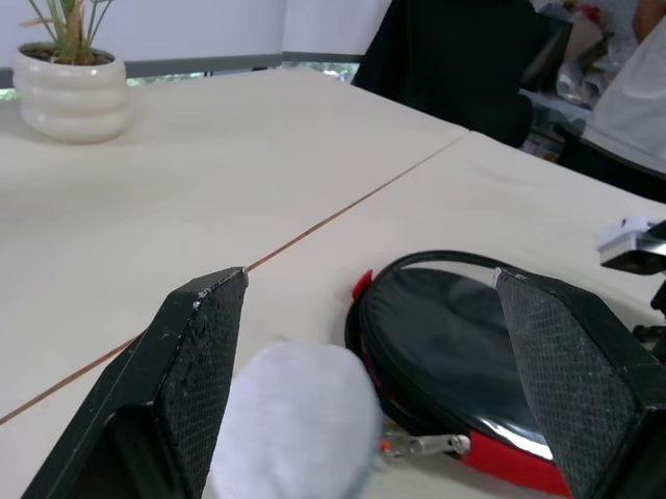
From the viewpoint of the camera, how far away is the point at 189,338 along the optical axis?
2.65 inches

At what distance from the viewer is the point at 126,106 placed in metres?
0.409

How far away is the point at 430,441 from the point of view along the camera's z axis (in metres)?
0.196

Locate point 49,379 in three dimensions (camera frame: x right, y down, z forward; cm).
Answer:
(-14.3, 6.4, 20.3)

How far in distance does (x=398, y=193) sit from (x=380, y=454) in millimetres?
294

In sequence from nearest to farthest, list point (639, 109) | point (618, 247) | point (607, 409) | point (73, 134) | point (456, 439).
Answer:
point (607, 409) → point (456, 439) → point (618, 247) → point (73, 134) → point (639, 109)

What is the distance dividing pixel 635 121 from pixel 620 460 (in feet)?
3.571

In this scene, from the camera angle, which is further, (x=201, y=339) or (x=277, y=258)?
(x=277, y=258)

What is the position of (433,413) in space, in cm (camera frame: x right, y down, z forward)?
(4.9, 8.0, 20.3)

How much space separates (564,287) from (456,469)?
0.160 m

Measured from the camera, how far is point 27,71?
35.8cm

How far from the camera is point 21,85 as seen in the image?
1.212 feet

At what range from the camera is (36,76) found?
0.355 metres

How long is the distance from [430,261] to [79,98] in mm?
346

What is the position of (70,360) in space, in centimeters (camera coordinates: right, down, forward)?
(-13.9, 5.7, 21.3)

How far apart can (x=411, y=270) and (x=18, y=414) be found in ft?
0.785

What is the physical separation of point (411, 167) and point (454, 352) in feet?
1.056

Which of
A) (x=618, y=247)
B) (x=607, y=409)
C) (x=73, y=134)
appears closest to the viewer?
(x=607, y=409)

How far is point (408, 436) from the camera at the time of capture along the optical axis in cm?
20.9

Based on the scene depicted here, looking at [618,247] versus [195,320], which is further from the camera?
[618,247]

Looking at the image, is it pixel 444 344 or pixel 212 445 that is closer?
pixel 212 445

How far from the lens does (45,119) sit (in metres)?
0.376

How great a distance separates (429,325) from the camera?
9.95 inches
